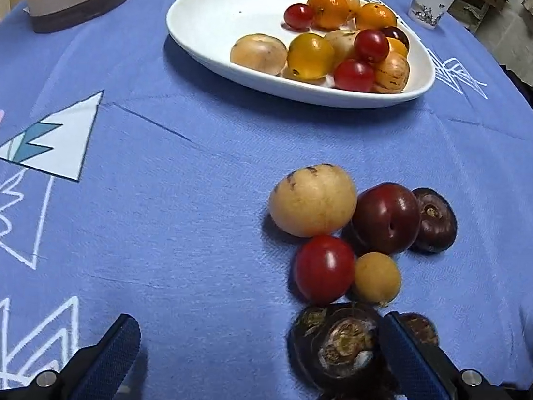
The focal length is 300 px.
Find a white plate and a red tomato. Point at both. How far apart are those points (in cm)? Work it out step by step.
White plate: at (207, 21), depth ≈ 24.4 cm
Red tomato: at (322, 272), depth ≈ 13.3 cm
Offset in the image plane ≈ 24.6 cm
Depth offset = 24.4 - 13.3 = 11.1 cm
Straight-line distance = sqrt(offset in the image plane^2 + depth offset^2) = sqrt(24.6^2 + 11.1^2) = 27.0 cm
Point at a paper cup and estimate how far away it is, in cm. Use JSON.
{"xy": [433, 3], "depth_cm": 31.0}
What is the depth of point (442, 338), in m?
0.150
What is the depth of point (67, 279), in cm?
14.0
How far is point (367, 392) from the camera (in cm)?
11.5
